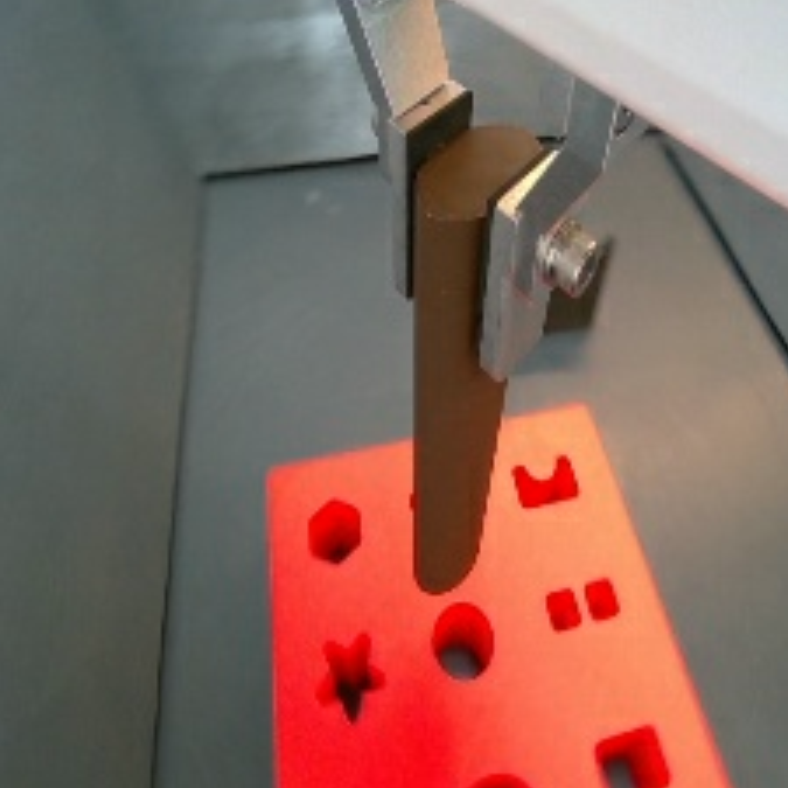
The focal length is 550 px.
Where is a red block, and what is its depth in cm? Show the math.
Pixel: (677, 663)
Opposite edges: (275, 645), (671, 631)
Size in the image = √((671 − 275)² + (645 − 631)²) = 396 px
True size ≈ 22.8 cm
Distance = focal length × true size ÷ size in the image = 550 × 22.8 ÷ 396 = 31.7 cm
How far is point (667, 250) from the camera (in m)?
0.56
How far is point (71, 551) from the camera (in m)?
0.33
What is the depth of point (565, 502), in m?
0.36
